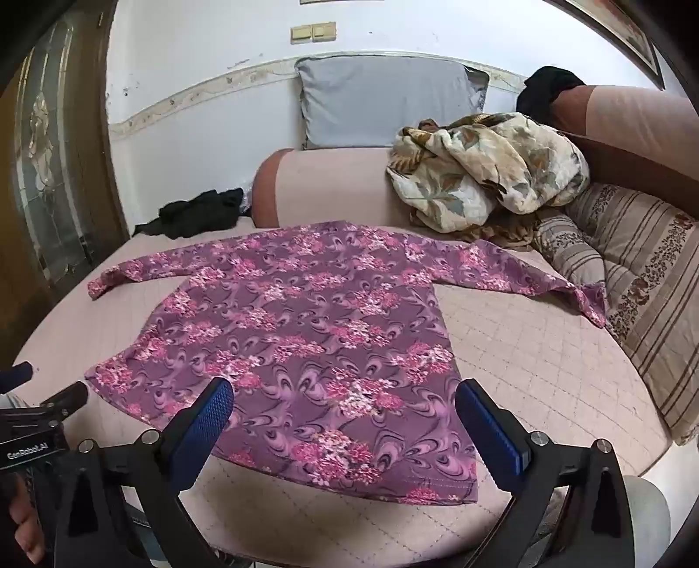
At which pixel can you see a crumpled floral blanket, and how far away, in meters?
[485, 167], 0.516 meters

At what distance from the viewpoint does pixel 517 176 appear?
1.596 feet

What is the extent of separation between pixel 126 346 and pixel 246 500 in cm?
34.0

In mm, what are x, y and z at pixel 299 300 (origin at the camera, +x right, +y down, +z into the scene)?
(-71, -3, 416)

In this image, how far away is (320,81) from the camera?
708 millimetres

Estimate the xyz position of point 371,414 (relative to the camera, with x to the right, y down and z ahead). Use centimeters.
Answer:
(2.5, 10.8, 24.1)

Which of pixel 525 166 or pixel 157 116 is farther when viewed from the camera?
pixel 157 116

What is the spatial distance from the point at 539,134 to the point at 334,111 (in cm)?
66.6

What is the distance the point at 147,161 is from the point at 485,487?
1646mm

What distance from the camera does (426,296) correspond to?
407 millimetres

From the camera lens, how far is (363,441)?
0.22 meters

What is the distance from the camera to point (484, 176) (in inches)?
20.83

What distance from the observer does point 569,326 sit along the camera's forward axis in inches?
13.34

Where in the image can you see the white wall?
(196, 65)

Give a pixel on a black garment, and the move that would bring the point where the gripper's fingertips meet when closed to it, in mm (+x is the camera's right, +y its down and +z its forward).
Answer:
(196, 211), offset (-480, -329, 606)

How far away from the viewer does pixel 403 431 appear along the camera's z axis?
22.4 cm

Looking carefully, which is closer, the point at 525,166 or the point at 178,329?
the point at 178,329

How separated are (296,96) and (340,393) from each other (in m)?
1.09

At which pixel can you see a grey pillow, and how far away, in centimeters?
[385, 102], 73.1 centimeters

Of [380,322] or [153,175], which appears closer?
[380,322]

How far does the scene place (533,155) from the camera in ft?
1.55

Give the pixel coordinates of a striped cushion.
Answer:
(647, 280)
